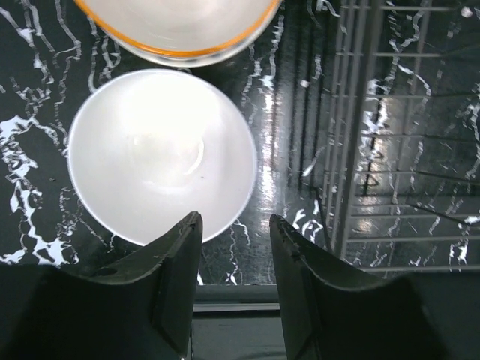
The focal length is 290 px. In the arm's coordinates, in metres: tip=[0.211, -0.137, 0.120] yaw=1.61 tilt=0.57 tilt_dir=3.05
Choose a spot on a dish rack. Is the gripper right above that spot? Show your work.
Dish rack: at (394, 199)
Going straight down, the gripper lands at: (231, 182)
Gap right in the picture: about 0.157 m
Gap up in the picture: about -0.032 m
Picture right, in the arm's axes = (cos(yaw), sin(yaw)) = (cos(1.61), sin(1.61)) = (-0.039, 0.999)
Picture up, in the arm's axes = (-sin(yaw), cos(yaw)) = (-0.999, -0.039)
Move = gap right * picture right + gap up * picture up = 0.157 * (-0.039, 0.999) + (-0.032) * (-0.999, -0.039) = (0.026, 0.158) m
Goal = tip + move = (0.211, -0.137) + (0.026, 0.158) = (0.237, 0.021) m
Distance to move = sqrt(0.026^2 + 0.158^2) = 0.160 m
Lined up (within 0.02 m)? 0.160 >= 0.02, so no
